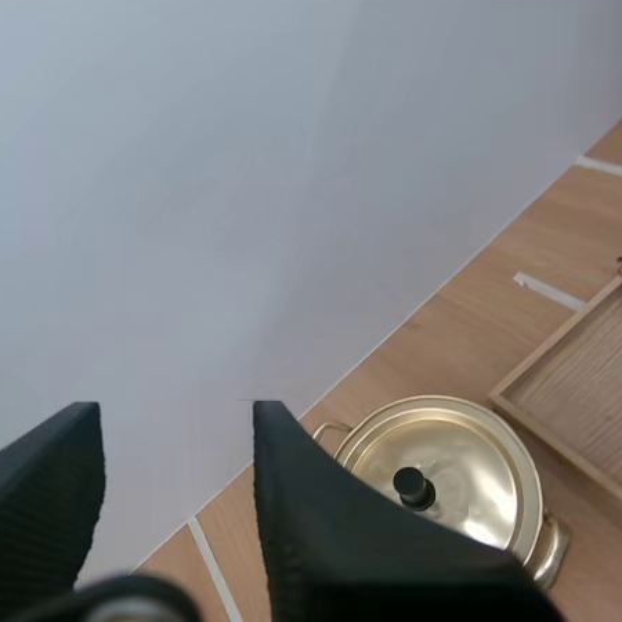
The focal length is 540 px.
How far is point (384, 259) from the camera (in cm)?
58.4
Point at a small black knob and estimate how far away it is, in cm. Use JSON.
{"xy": [413, 489], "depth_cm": 36.0}
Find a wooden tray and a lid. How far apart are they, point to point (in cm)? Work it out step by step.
Wooden tray: at (589, 393), depth ≈ 40.6 cm
Lid: at (438, 455), depth ≈ 38.5 cm
Offset across the image ≈ 13.0 cm
Depth offset = 40.6 − 38.5 = 2.1 cm
Total distance = √(offset across the image² + depth offset²) = √(13.0² + 2.1²) = 13.2 cm
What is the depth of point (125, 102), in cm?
36.6
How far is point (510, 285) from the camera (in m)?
0.495
